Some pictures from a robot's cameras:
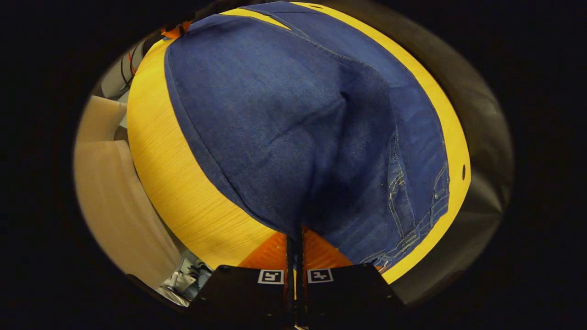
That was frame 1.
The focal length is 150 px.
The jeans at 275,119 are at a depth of 13 centimeters.
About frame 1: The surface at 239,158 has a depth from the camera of 12 centimeters.
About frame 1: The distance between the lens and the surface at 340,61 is 14 centimeters.
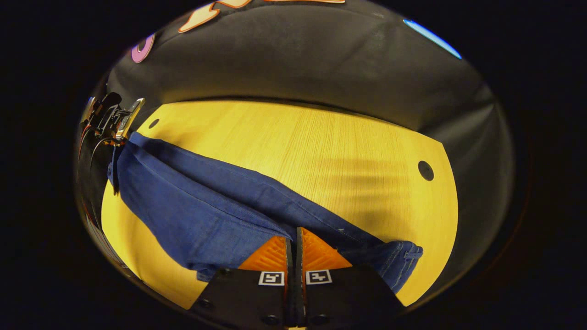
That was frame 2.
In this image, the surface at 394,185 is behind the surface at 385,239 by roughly 5 centimeters.
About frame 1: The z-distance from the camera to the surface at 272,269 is 7 centimeters.
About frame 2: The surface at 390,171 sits 23 centimeters from the camera.
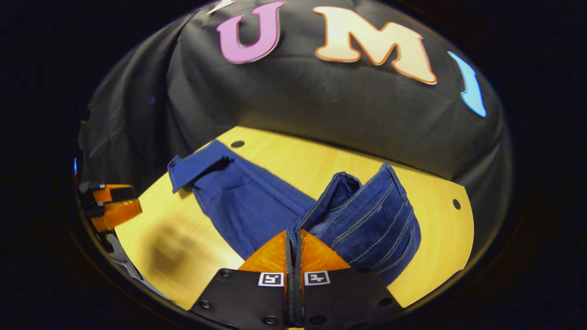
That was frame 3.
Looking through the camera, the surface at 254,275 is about 6 centimeters away.
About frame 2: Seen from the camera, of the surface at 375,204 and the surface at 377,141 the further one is the surface at 377,141.
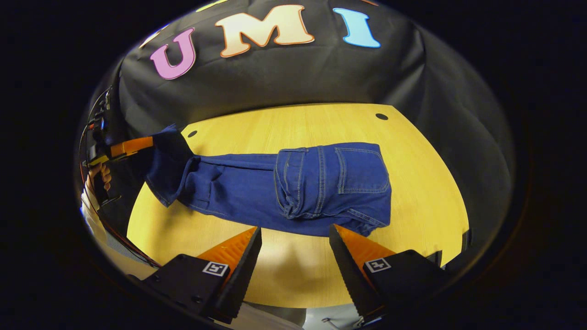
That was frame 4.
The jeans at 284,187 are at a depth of 27 centimeters.
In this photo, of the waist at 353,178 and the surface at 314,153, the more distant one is the surface at 314,153.
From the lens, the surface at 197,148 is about 51 centimeters away.
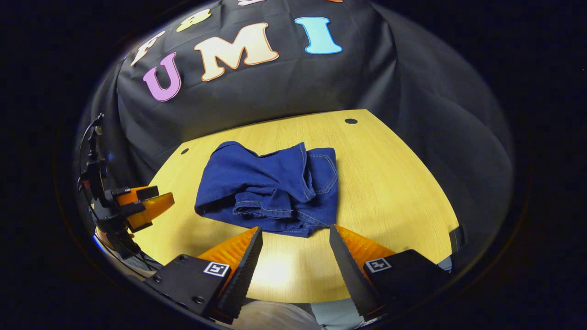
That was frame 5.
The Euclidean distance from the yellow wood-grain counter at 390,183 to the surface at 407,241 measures 17 centimeters.
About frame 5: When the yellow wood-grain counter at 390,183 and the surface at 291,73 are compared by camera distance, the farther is the surface at 291,73.
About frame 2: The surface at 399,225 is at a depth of 18 centimeters.
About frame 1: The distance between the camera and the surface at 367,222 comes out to 15 centimeters.
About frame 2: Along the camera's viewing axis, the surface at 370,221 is 19 centimeters out.
